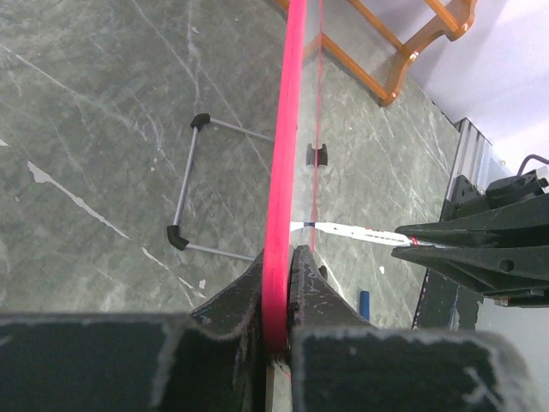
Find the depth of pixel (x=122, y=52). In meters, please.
0.394
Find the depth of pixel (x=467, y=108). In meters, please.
0.761
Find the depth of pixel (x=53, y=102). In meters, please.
0.340
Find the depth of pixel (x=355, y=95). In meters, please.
0.588
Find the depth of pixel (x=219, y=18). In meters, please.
0.485
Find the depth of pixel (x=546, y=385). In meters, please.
0.575
